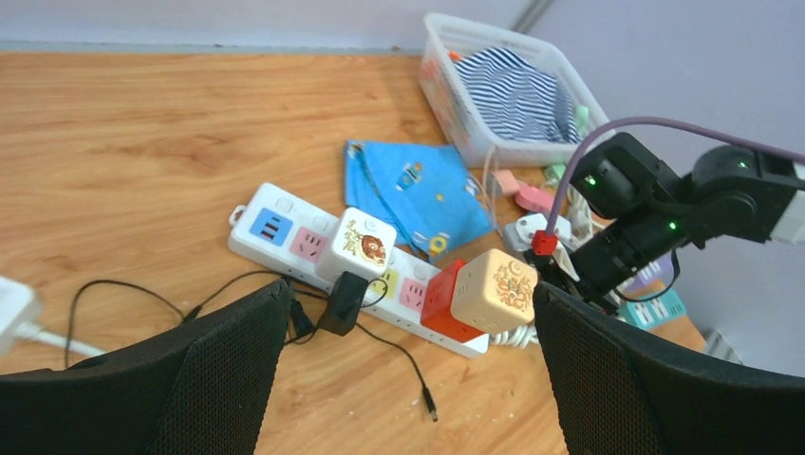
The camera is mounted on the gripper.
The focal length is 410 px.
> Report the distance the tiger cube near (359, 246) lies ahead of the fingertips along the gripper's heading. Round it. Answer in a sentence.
Moving straight along its axis, the tool tip reaches the level of the tiger cube near (359, 246) after 0.15 meters.
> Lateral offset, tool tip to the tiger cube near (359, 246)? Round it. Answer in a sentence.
The off-center distance of the tiger cube near (359, 246) from the gripper centerline is 0.05 meters to the left.
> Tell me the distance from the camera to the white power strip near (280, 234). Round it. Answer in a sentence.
The distance from the camera to the white power strip near (280, 234) is 0.41 meters.
